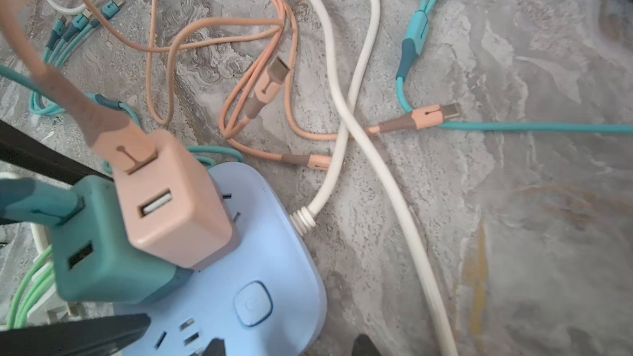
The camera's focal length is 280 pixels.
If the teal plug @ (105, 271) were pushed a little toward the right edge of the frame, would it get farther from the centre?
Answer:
no
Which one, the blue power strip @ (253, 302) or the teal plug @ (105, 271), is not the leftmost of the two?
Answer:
the blue power strip
